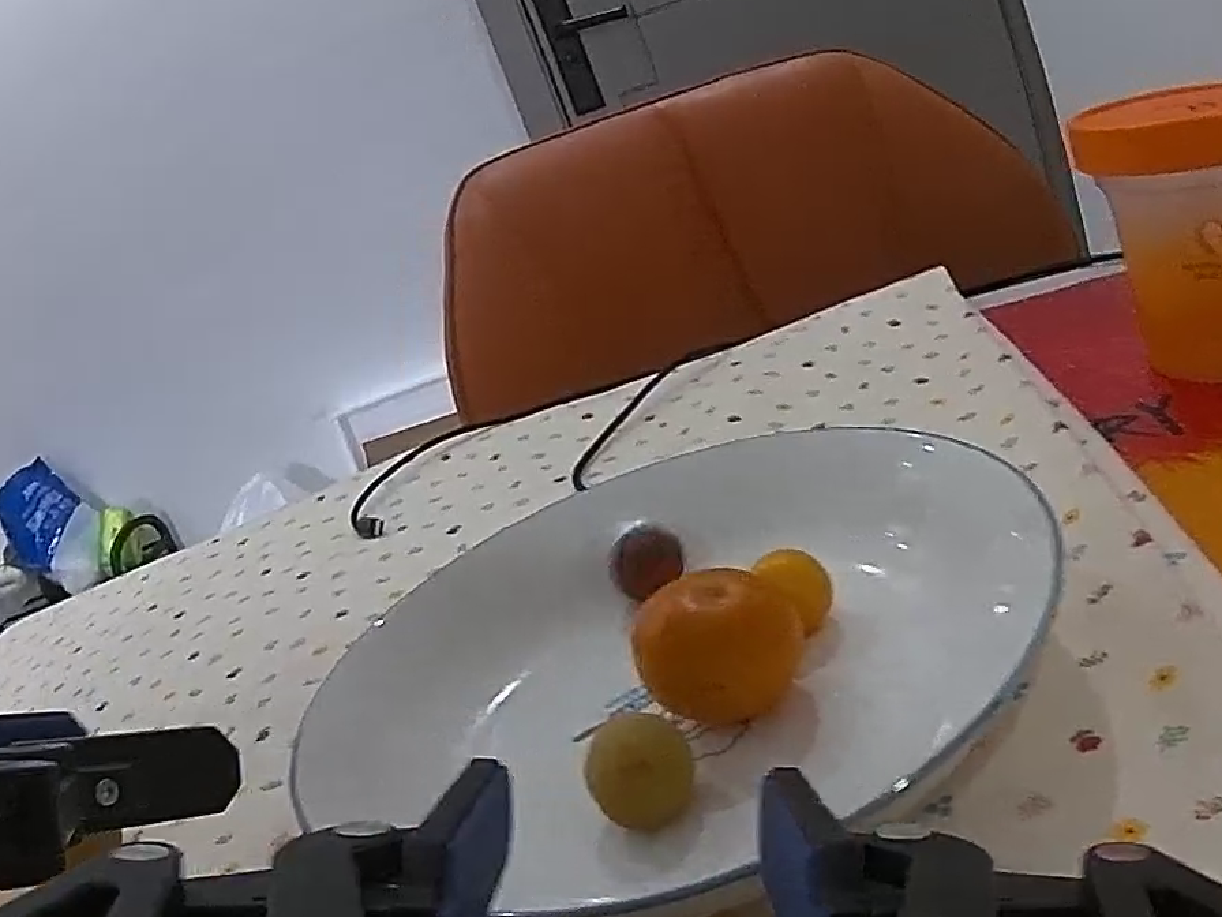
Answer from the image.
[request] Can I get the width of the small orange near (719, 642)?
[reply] 4.3 cm
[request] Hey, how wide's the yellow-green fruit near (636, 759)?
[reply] 2.5 cm
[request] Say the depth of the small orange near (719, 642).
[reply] 24.9 cm
